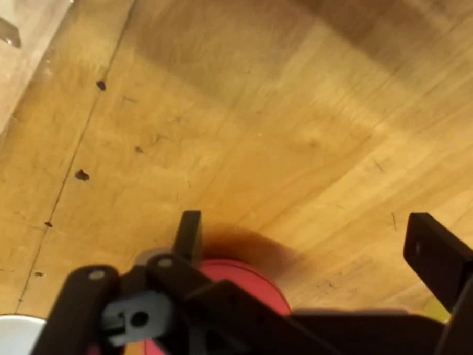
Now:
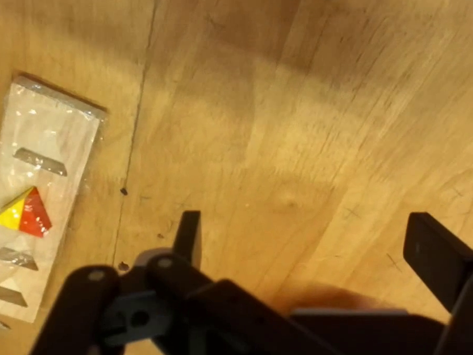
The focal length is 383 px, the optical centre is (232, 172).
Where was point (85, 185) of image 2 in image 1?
[47, 69]
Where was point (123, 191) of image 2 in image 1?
[100, 85]
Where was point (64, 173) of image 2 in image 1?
[15, 43]
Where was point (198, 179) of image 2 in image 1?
[209, 91]
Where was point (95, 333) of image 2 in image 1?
on the gripper
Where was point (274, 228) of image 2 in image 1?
[283, 166]
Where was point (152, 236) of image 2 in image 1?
[127, 148]
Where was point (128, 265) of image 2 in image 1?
[90, 176]
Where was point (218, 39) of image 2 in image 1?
out of view
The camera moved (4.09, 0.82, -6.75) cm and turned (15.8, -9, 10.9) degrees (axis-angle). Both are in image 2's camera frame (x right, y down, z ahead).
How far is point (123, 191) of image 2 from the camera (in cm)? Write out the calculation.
Match in image 1: (100, 85)
Lens distortion: small
Without the rotation = (100, 85) rotated by (-15.8, 9, -10.9) degrees = (162, 212)
Shift in x = 162 - 123 = 39 px
Pixels from centre = 162 - 232 = -70 px
Depth = (focal length * move right - pixels from centre * move ahead) / shift = (383 * 4.09 - (-70) * (-6.75)) / 39 = (1566.47 - 472.5) / 39 = 1093.97 / 39 = 28.1 cm
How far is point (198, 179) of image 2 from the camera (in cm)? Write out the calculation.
Match in image 1: (209, 91)
Lens distortion: small
Without the rotation = (209, 91) rotated by (-15.8, 9, -10.9) degrees = (265, 197)
Shift in x = 265 - 198 = 67 px
Pixels from centre = 265 - 232 = 33 px
Depth = (focal length * move right - pixels from centre * move ahead) / shift = (383 * 4.09 - 33 * (-6.75)) / 67 = (1566.47 - (-222.75)) / 67 = 1789.22 / 67 = 26.7 cm
